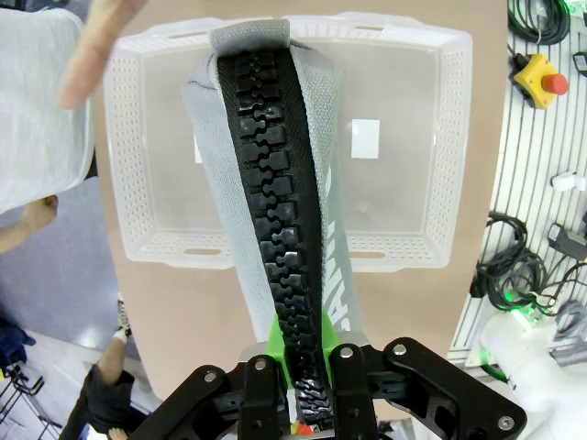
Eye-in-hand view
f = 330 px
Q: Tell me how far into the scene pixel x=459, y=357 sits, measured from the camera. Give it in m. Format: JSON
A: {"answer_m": 0.713}
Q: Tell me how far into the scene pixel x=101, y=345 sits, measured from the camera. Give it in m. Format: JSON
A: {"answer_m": 1.796}
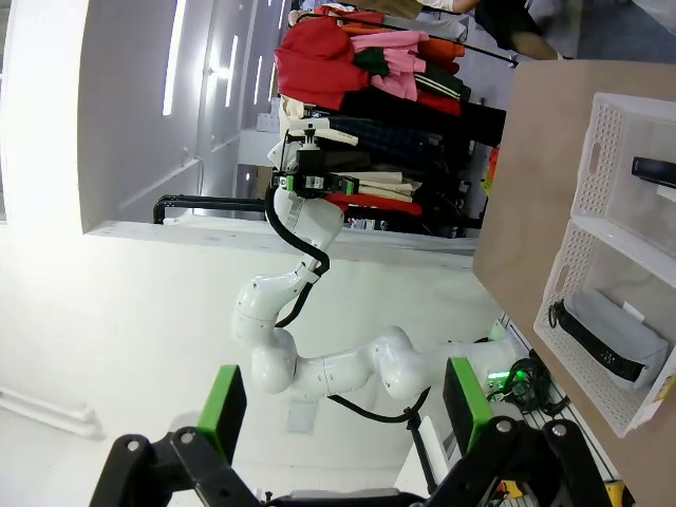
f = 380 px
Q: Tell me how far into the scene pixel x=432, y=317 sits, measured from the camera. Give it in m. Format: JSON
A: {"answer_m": 2.144}
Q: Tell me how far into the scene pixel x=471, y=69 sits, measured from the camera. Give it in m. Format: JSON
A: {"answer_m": 2.863}
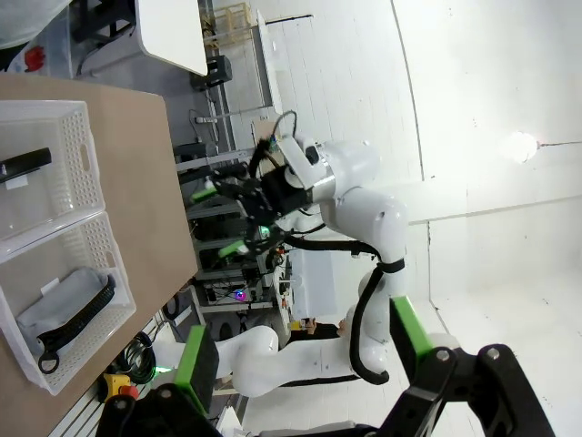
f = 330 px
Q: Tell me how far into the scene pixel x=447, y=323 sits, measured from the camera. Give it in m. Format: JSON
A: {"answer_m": 3.858}
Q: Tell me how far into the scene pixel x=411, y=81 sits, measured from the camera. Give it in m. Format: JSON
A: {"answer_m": 3.789}
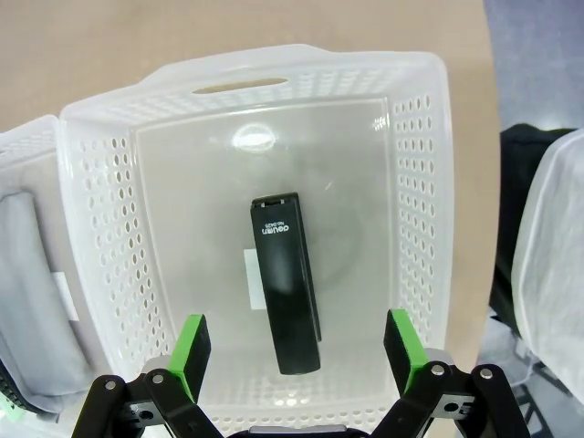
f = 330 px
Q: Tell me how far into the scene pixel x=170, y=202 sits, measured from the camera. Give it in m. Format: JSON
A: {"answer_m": 0.233}
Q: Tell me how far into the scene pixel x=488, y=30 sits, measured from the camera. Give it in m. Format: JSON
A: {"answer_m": 0.198}
